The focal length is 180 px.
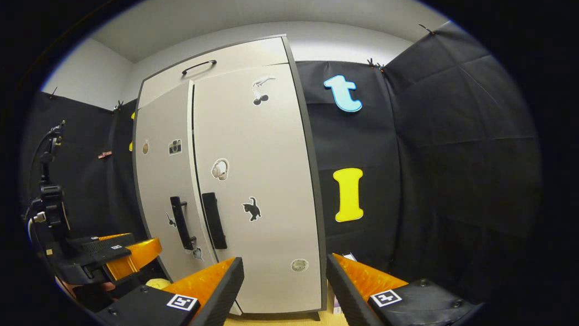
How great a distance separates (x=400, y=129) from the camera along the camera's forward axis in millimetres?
837

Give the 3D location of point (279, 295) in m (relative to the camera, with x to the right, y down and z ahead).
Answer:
(-0.021, 0.395, 0.341)

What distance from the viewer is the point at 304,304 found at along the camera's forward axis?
34.2 centimetres

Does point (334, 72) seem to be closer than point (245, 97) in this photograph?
No

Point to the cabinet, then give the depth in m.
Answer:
(257, 196), 0.355 m

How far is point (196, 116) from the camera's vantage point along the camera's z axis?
36.0 cm

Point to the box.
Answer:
(336,304)

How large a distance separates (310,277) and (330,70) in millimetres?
1111

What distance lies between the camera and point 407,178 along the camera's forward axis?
0.804 metres

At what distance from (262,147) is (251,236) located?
0.722 feet

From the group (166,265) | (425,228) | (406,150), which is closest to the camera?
(166,265)

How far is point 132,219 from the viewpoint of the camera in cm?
57.7

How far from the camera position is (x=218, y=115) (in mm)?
363

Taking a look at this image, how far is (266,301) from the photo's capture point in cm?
33.9

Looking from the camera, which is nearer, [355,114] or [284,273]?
[284,273]

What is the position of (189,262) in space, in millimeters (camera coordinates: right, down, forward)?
(-259, 290, 333)

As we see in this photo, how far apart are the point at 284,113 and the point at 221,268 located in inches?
13.55

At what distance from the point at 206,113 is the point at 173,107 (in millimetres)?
104

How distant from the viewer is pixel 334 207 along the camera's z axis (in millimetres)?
832
